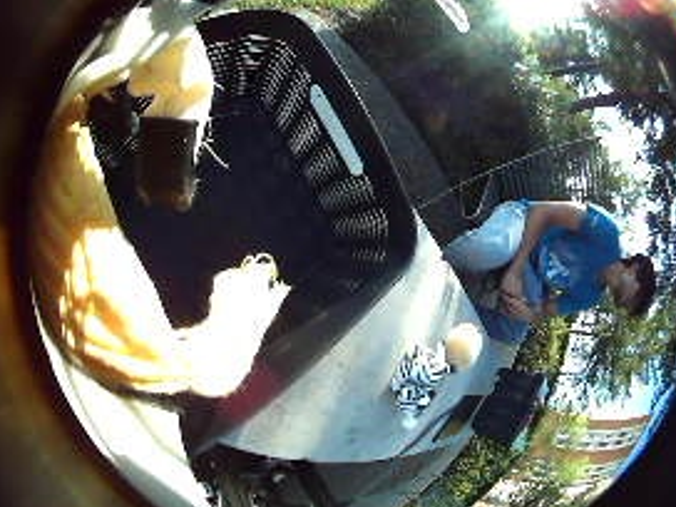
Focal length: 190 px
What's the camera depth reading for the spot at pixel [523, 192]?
About 36.8 in from the camera.
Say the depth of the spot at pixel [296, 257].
The depth is 10.1 in.
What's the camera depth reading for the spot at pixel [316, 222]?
Around 10.4 in.
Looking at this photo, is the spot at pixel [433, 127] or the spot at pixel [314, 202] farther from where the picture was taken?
I think the spot at pixel [433, 127].
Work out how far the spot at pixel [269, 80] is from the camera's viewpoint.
Around 6.7 in.
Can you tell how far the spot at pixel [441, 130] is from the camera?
Roughly 40.6 in from the viewpoint.
